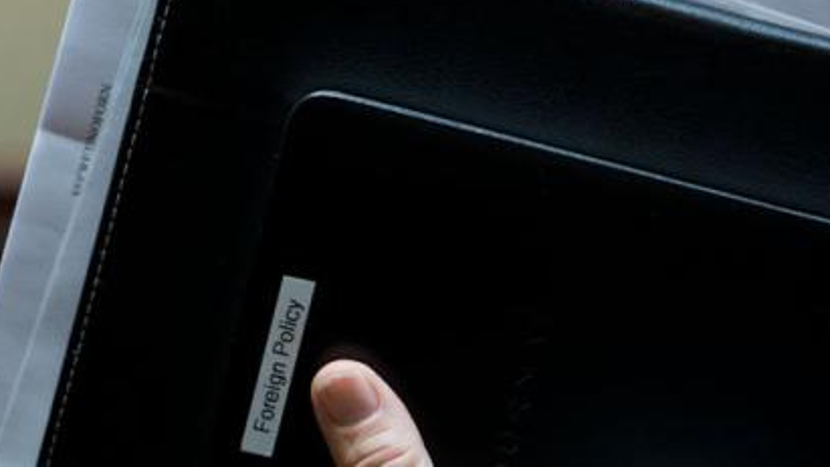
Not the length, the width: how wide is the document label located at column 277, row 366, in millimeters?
~13 mm
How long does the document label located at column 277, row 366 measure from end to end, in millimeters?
~60 mm
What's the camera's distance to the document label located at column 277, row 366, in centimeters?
~106.1 cm
